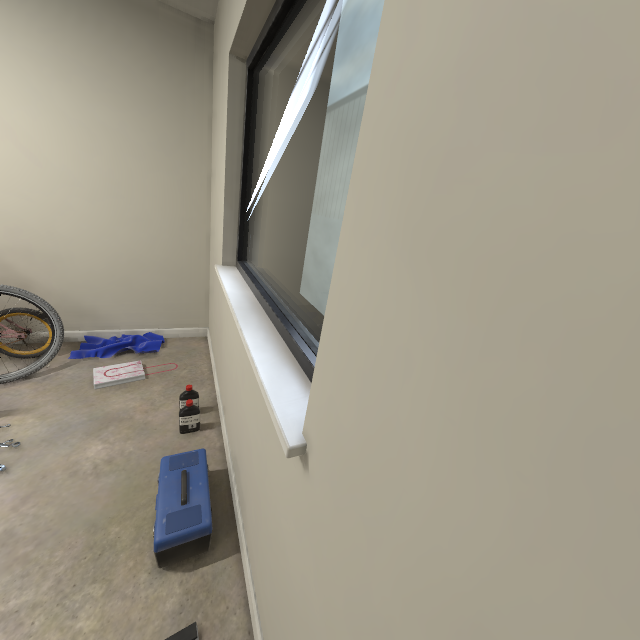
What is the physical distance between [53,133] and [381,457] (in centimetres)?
279.4

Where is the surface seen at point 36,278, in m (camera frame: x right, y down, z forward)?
(-2.206, -0.323, 2.079)

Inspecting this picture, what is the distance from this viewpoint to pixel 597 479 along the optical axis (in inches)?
6.03

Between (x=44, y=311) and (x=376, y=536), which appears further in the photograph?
(x=44, y=311)

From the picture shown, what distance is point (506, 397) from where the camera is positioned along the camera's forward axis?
0.196 meters

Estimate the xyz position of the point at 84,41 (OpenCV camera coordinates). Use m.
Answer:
(-1.506, -1.781, 1.709)

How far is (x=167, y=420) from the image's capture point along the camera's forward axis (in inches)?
68.23

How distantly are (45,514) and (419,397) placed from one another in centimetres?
174.8

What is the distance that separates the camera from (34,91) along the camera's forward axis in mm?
1707

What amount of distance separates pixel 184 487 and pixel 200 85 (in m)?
2.664

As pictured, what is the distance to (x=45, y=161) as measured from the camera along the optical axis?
184.9 cm

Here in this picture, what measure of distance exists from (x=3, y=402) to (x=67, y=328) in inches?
31.90

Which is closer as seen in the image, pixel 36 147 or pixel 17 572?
pixel 17 572

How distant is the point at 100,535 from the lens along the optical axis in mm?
1127

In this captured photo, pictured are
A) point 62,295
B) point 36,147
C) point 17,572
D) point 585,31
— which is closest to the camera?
point 585,31

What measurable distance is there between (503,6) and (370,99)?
163 mm

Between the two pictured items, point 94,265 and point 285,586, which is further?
point 94,265

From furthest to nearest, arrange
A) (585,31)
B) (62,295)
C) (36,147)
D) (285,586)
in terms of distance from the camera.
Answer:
(62,295), (36,147), (285,586), (585,31)

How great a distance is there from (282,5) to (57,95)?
187.6 cm

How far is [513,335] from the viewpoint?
191 millimetres

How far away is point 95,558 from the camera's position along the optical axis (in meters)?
1.057

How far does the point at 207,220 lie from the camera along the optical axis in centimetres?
240.2

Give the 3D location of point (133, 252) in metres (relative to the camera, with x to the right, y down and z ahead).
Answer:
(-1.584, -0.573, 2.270)
